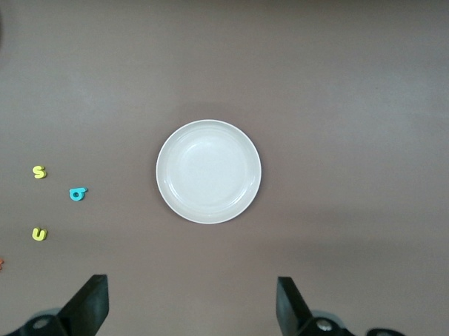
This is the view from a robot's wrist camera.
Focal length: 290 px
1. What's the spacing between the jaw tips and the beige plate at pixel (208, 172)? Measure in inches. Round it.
16 inches
